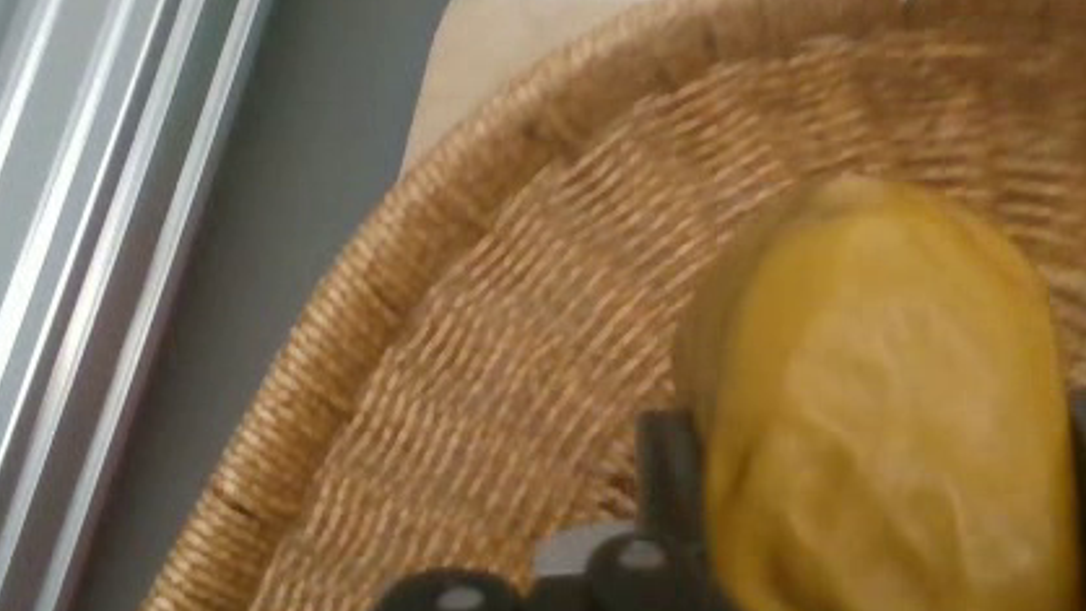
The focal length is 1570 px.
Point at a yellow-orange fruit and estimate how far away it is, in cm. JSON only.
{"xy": [897, 458], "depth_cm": 16.2}
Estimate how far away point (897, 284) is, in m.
0.173
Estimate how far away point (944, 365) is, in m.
0.168
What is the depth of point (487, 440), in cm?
35.4
